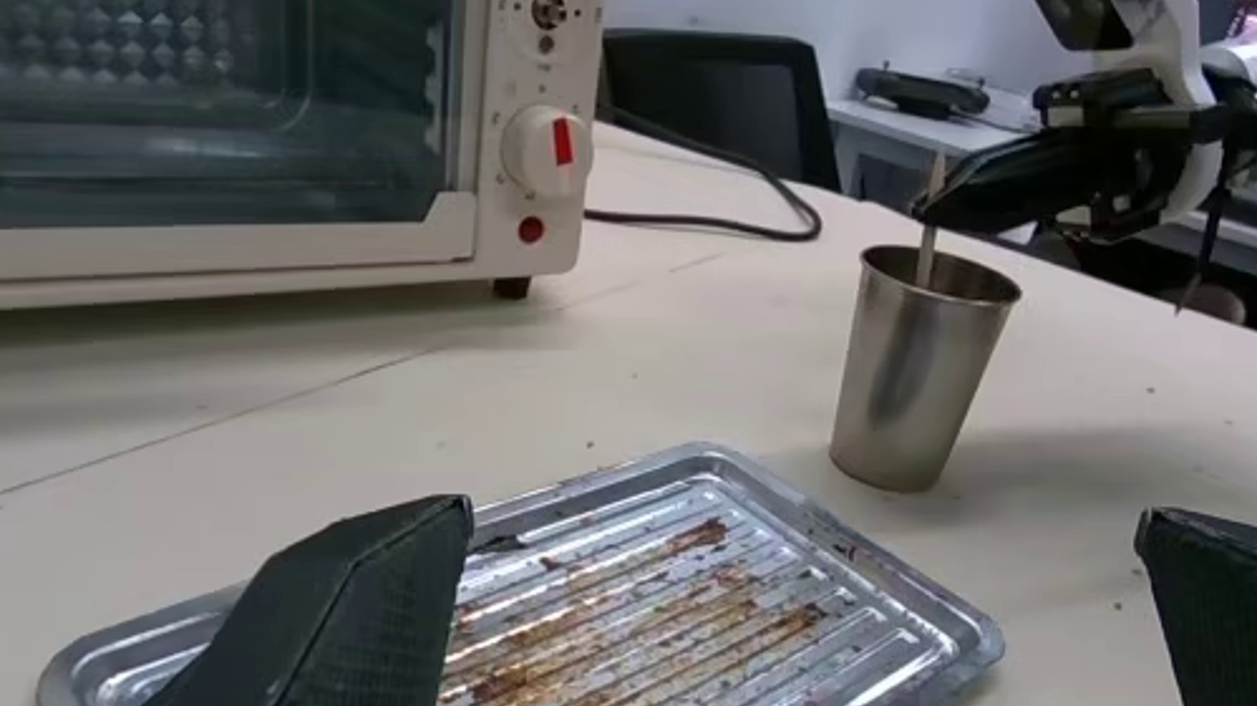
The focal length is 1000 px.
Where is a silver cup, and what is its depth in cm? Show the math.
Position in the image: (920, 344)
Edge pixels: (904, 489), (944, 256)
Size in the image = √((944 − 904)² + (489 − 256)²) = 236 px
True size ≈ 9.4 cm
Distance = focal length × true size / size in the image = 1000 × 9.4 / 236 = 39.8 cm
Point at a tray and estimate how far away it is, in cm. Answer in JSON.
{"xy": [668, 616], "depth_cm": 28.7}
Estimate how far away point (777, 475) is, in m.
0.36
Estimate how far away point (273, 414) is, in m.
0.35
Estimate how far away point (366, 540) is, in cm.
8.1
